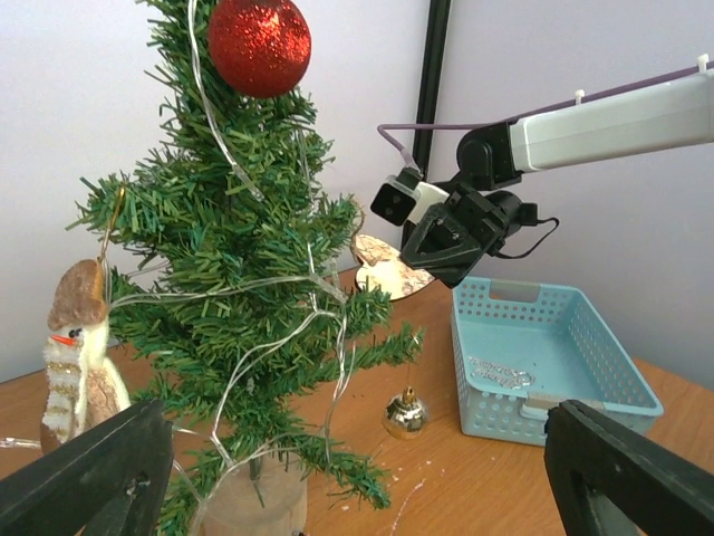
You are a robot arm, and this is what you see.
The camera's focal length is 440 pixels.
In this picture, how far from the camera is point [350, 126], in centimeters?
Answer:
84.2 cm
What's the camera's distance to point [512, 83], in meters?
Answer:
0.810 m
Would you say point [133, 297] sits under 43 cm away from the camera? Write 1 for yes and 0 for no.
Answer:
1
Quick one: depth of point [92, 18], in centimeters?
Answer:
51.0 cm
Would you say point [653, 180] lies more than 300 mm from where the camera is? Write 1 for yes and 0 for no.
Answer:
1
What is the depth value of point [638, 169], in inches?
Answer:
27.2 in
